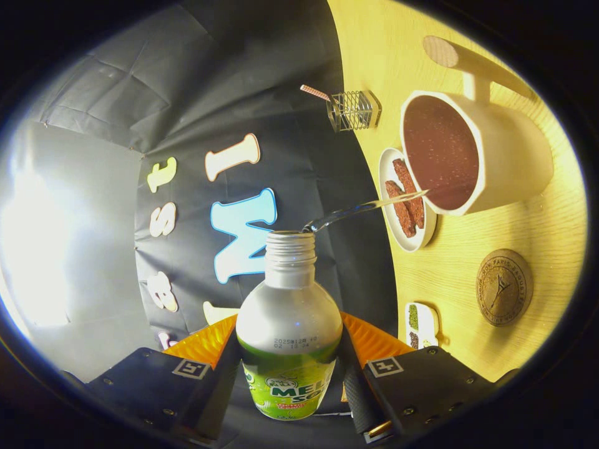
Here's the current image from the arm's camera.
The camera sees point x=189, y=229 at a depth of 29.6 in.
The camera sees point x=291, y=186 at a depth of 25.8 in.
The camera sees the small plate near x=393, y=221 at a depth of 13.8 in.
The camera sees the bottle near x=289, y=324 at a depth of 3.5 in.
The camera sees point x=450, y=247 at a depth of 8.2 in.
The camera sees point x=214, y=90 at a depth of 26.6 in.
